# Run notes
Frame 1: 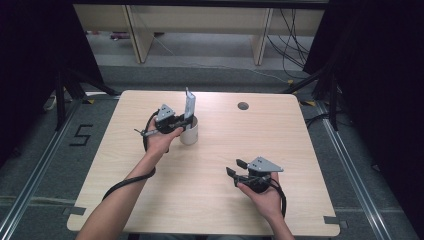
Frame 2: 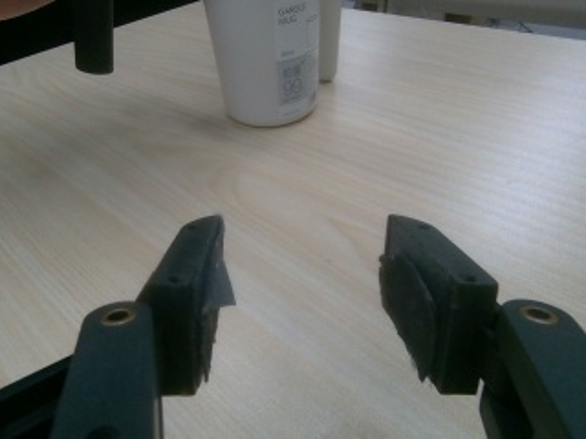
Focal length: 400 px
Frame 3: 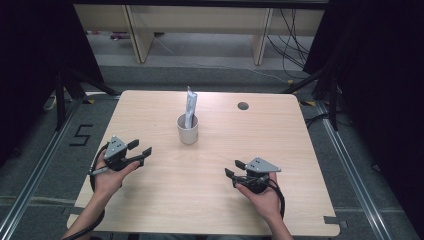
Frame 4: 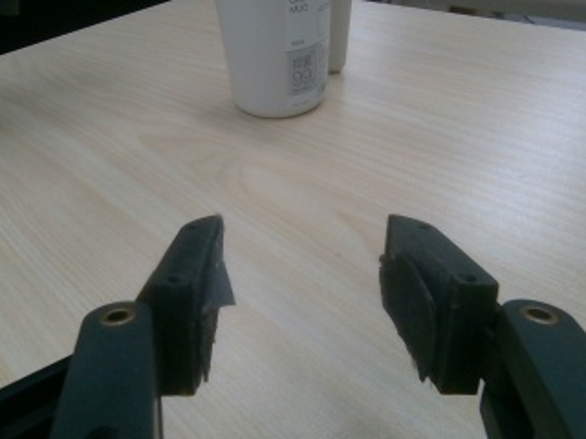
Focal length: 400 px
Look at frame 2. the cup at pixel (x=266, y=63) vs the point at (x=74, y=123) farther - the point at (x=74, y=123)
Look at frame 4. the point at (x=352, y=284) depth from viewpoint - 6.8 inches
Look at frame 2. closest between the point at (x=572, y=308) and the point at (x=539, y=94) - the point at (x=572, y=308)
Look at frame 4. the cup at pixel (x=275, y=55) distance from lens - 9.5 inches
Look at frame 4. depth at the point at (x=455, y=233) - 7.5 inches
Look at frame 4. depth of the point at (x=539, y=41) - 14.3 inches
